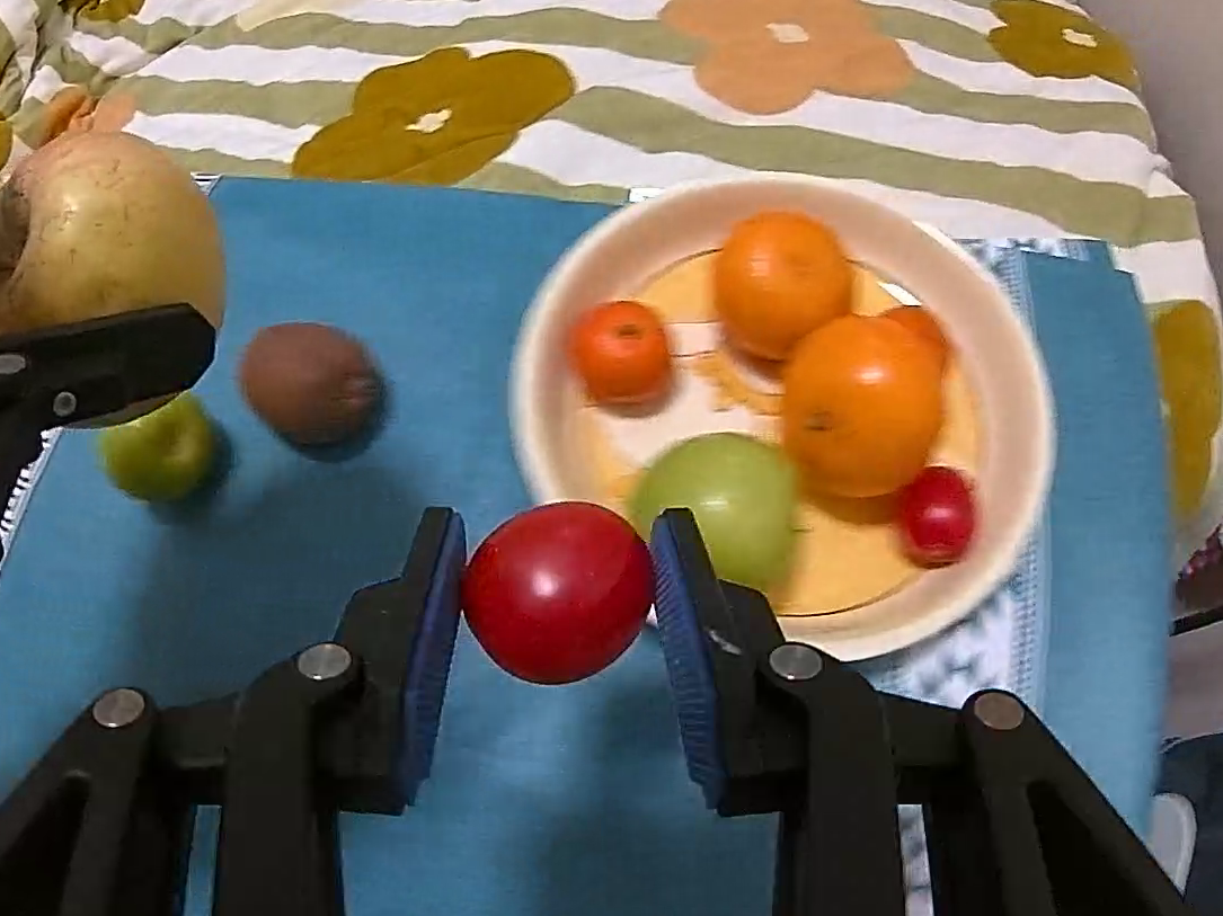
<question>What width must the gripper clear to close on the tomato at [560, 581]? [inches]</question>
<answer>1.3 in</answer>
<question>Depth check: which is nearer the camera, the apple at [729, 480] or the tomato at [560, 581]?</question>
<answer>the tomato</answer>
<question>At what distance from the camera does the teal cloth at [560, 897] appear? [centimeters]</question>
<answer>17.6 cm</answer>
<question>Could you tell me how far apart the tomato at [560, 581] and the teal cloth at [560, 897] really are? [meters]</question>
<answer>0.155 m</answer>
